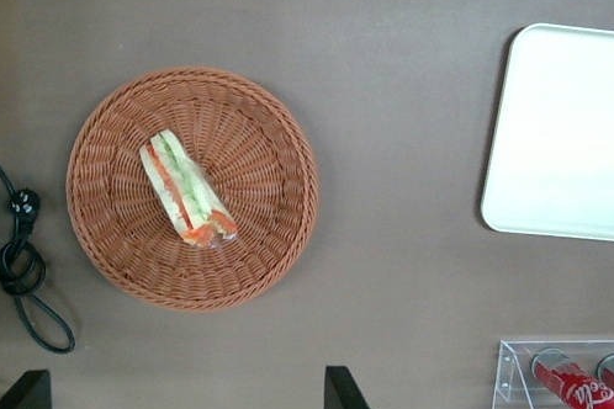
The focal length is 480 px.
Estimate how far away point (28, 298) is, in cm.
62.1
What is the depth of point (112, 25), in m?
0.577
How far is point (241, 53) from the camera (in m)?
0.588
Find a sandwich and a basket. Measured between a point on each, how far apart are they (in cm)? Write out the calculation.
Sandwich: pixel (201, 219), depth ≈ 50.7 cm
Basket: pixel (248, 143), depth ≈ 58.3 cm
Offset across the image ≈ 10.0 cm
Depth offset = 58.3 − 50.7 = 7.6 cm
Straight-line distance = √(offset across the image² + depth offset²) = √(10.0² + 7.6²) = 12.6 cm
